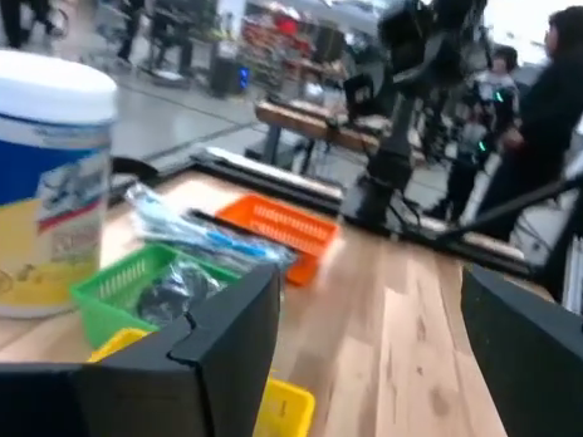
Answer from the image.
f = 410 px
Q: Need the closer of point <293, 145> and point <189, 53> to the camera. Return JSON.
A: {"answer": "point <293, 145>"}
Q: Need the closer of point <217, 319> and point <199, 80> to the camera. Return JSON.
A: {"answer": "point <217, 319>"}
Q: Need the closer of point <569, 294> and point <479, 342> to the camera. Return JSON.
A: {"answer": "point <479, 342>"}
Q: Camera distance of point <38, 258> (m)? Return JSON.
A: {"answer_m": 0.363}
